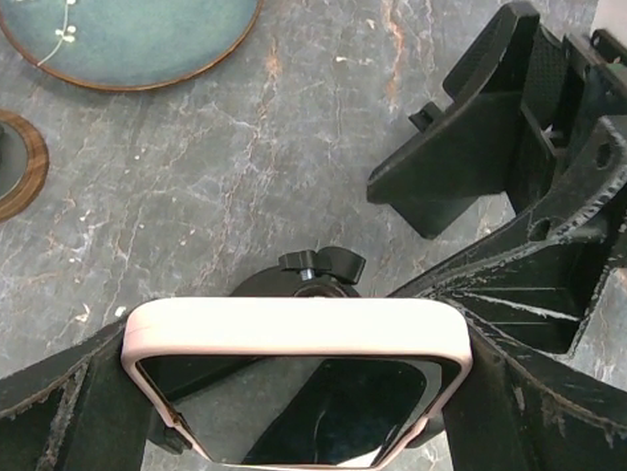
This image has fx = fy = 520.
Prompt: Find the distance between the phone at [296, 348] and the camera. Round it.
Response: About 10cm.

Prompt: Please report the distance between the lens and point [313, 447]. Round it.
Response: About 15cm.

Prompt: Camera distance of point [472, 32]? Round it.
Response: About 46cm.

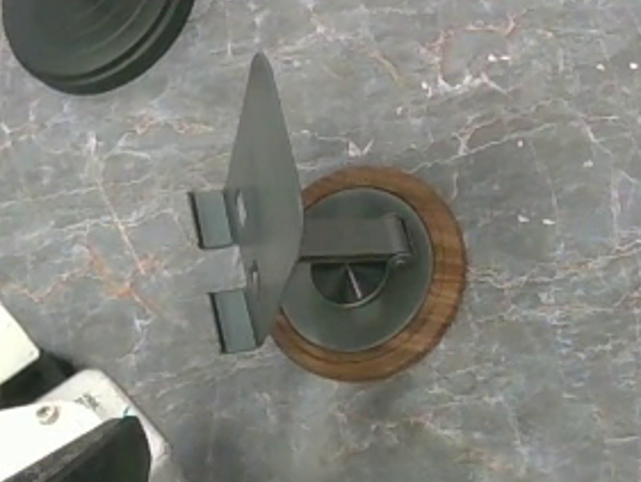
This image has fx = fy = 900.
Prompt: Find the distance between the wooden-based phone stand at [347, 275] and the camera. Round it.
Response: About 37cm.

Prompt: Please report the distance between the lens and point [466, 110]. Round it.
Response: About 39cm.

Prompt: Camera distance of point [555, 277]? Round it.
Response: About 35cm.

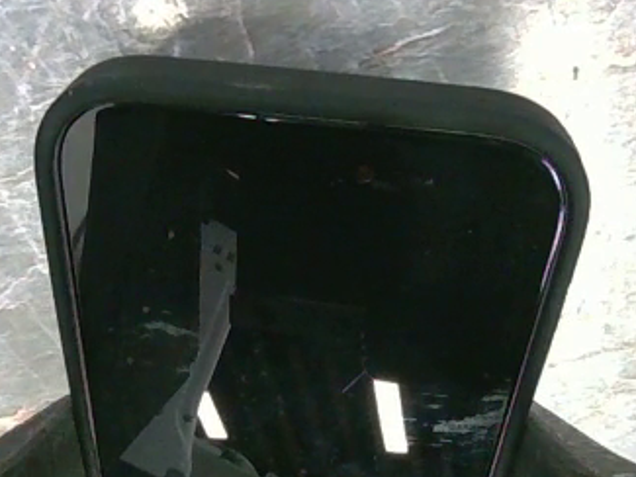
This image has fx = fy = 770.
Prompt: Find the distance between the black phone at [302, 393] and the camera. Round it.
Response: About 12cm.

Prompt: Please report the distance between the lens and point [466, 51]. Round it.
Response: About 13cm.

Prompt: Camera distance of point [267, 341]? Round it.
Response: About 11cm.

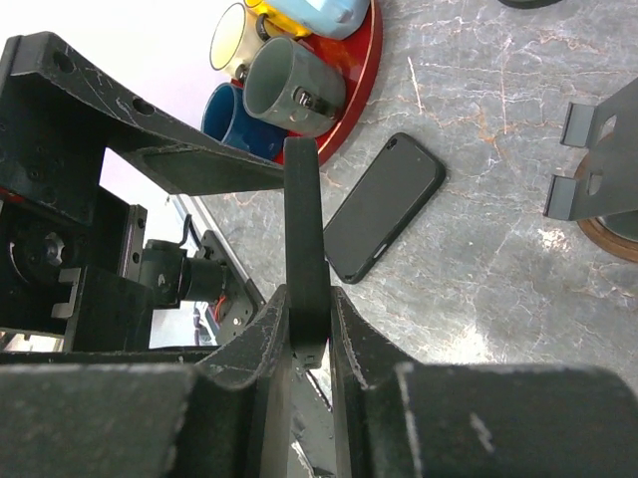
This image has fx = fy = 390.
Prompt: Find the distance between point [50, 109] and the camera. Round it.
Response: About 15cm.

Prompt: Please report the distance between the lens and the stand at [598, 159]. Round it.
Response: About 20cm.

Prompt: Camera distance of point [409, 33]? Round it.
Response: About 40cm.

